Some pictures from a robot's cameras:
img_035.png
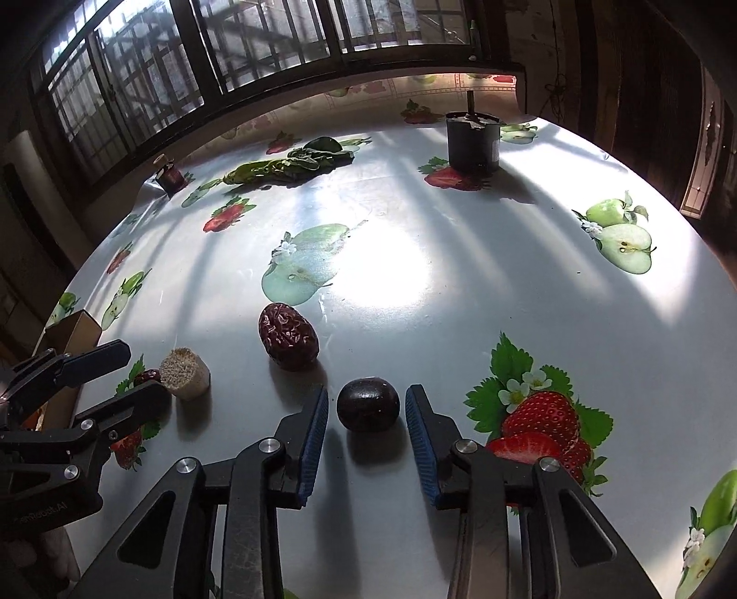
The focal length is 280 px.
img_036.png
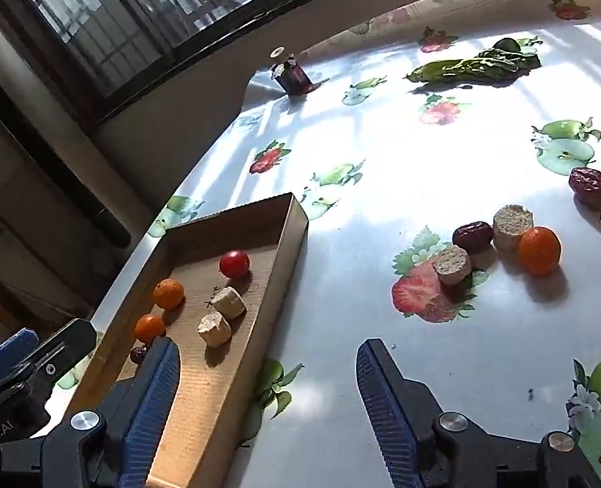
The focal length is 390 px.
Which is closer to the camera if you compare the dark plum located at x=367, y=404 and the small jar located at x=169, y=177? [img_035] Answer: The dark plum.
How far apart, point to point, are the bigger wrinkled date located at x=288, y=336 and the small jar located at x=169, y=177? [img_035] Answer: 618mm.
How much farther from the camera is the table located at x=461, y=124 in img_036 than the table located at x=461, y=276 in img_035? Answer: 225mm.
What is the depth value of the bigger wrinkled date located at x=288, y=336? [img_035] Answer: 137mm.
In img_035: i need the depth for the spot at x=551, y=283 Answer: 151mm.
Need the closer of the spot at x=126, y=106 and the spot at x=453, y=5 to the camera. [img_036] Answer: The spot at x=453, y=5.
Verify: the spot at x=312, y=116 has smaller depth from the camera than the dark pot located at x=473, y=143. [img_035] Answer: No.
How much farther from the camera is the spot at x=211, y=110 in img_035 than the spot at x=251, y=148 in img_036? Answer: 297mm.
